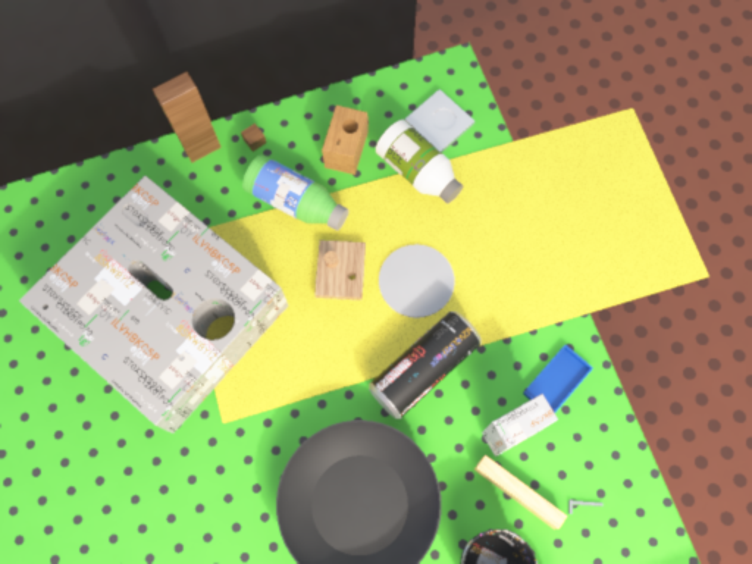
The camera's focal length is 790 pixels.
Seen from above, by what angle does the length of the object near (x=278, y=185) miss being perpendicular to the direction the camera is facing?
30 deg
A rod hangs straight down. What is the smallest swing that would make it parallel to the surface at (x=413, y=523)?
48 deg
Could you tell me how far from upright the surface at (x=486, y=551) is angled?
90 deg
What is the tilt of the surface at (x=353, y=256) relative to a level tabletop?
0 deg
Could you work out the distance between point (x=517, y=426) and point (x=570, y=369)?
0.148 m
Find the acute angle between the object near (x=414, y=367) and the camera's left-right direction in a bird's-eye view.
42 deg
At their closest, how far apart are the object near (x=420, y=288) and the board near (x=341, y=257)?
0.019 m
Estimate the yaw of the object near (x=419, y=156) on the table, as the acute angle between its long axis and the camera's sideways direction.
45 deg
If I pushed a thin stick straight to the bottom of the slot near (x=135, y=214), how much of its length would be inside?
0.004 m
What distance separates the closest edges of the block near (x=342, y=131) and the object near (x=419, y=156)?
0.021 m
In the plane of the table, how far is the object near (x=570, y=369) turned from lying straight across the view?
47 deg
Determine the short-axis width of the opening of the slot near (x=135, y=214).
0.018 m
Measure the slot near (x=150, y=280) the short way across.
0.019 m
